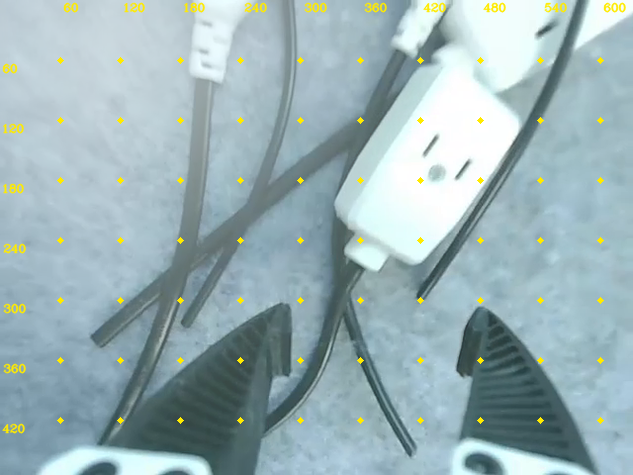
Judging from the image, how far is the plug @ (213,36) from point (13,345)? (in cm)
10.9 centimeters
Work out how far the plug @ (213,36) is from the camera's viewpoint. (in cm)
12.0 centimeters
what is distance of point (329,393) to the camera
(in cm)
14.4 centimeters
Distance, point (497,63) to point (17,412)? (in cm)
17.3 centimeters
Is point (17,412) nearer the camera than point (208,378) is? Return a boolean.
False
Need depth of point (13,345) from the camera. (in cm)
13.4 centimeters
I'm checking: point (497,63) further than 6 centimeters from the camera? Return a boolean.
True
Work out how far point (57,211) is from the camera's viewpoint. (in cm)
13.0 centimeters
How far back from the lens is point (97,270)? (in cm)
13.3 centimeters
